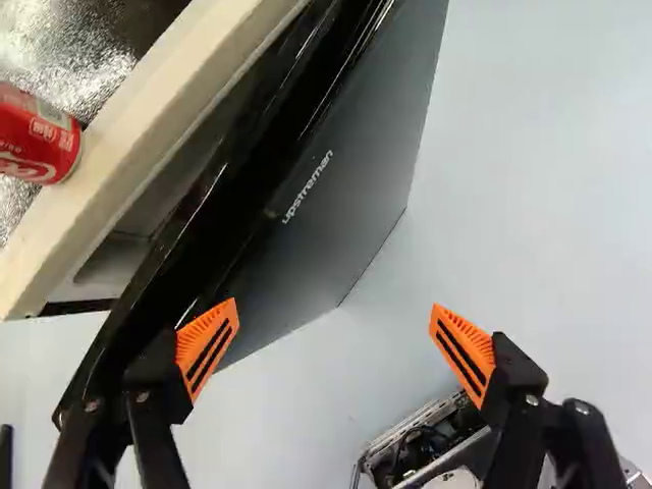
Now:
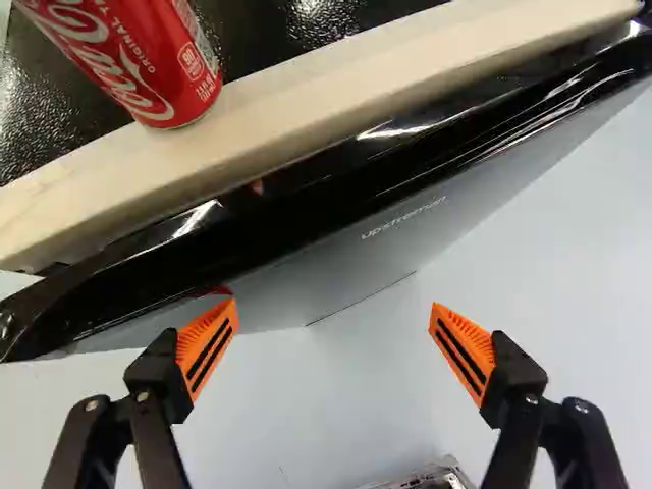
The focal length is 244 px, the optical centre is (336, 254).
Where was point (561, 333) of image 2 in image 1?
[569, 212]
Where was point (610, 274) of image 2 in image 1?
[605, 133]
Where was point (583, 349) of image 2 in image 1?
[596, 220]
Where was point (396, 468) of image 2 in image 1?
[446, 386]
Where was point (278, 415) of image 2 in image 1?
[329, 377]
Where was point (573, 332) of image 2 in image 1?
[580, 207]
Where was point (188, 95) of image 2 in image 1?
[55, 152]
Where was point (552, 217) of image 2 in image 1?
[526, 99]
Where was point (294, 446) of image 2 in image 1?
[352, 398]
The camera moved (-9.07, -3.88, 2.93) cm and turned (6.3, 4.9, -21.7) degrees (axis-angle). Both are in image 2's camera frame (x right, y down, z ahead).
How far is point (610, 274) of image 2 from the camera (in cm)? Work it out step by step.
Match in image 1: (605, 133)
Lens distortion: too large to triangulate
Depth ≈ 85.7 cm
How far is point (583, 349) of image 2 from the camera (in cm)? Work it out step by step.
Match in image 1: (596, 220)
Lens distortion: too large to triangulate
Depth ≈ 79.9 cm
